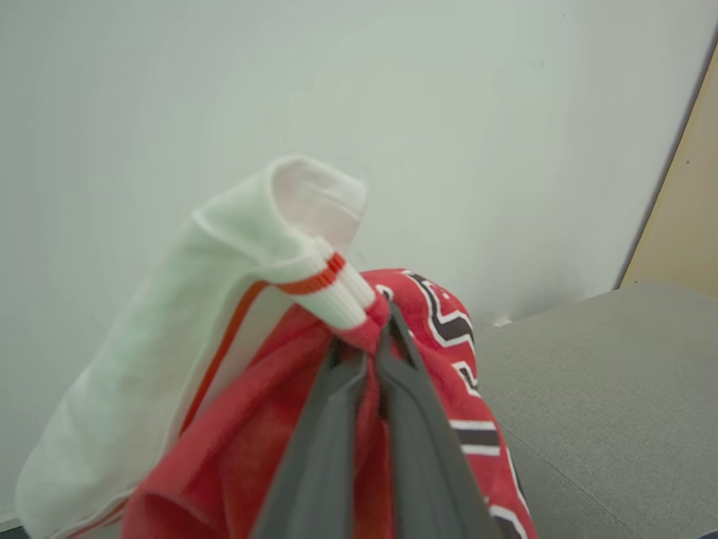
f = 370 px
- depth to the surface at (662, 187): 51.6 inches
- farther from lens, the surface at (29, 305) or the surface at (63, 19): The surface at (29, 305)
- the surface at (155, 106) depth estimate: 18.0 inches
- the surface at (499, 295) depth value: 41.7 inches
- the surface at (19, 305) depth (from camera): 17.4 inches
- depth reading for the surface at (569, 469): 16.6 inches
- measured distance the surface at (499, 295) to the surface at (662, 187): 33.2 inches
